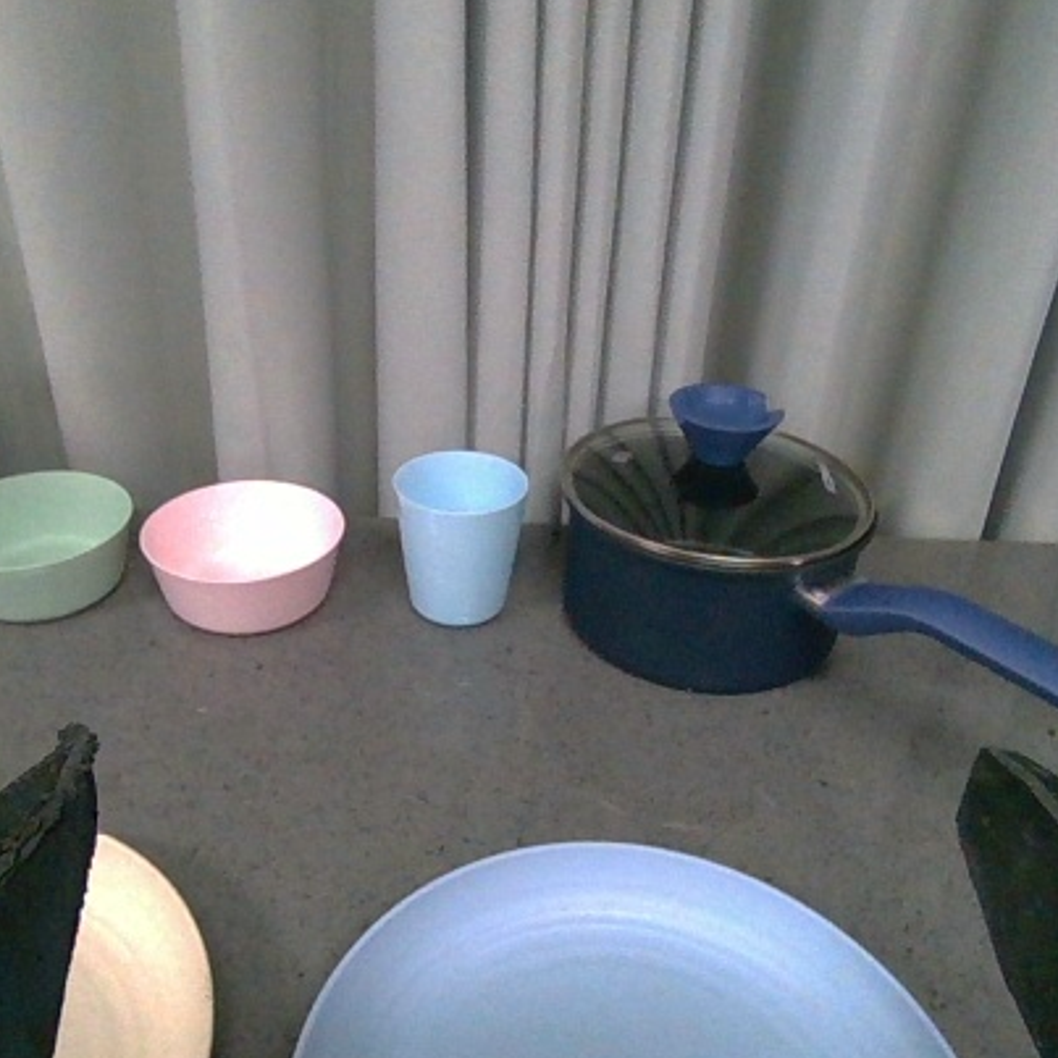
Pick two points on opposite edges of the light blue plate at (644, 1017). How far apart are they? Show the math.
Actual size ≈ 20.7 cm
Edge pixels: (316, 1001), (914, 1001)
Apparent size = 914 − 316 = 598 px
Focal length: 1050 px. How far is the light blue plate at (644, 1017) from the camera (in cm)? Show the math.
Depth = focal length × actual size / apparent size = 1050 × 20.7 / 598 = 36.3 cm
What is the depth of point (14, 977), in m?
0.082
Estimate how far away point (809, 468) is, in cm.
58.2
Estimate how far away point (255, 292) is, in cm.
62.0
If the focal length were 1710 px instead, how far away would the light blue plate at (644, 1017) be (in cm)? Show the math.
Depth = focal length × actual size / apparent size = 1710 × 20.7 / 598 = 59.2 cm
